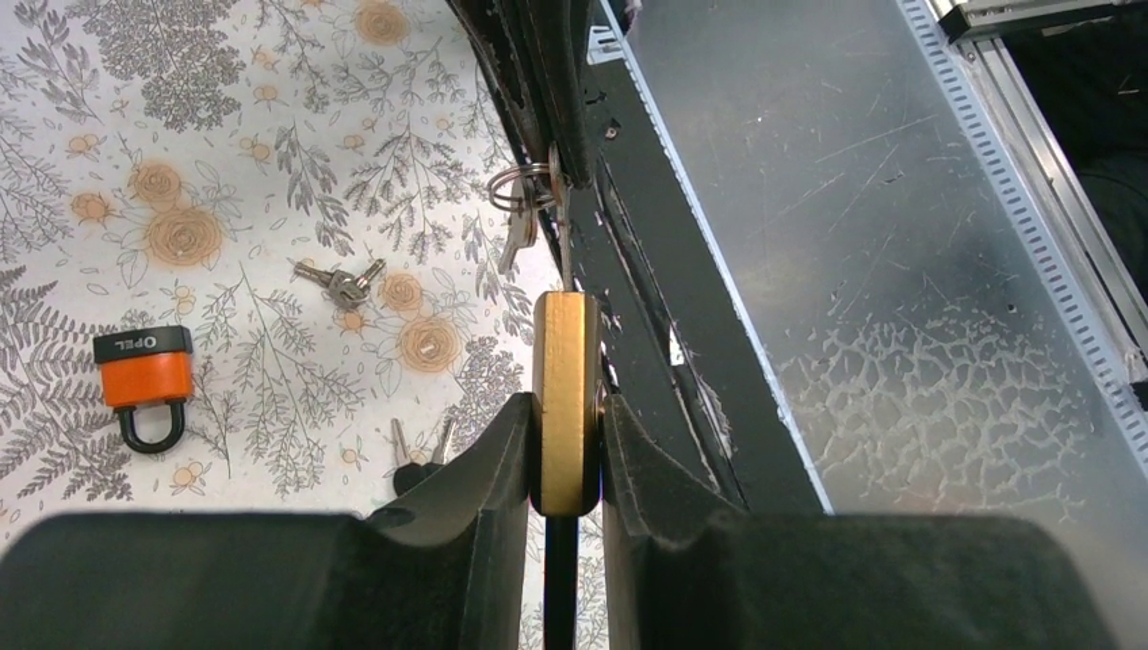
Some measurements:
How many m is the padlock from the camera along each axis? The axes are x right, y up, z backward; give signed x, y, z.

-0.252, -0.014, -0.333

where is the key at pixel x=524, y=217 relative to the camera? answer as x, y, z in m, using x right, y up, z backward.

-0.015, 0.032, -0.162

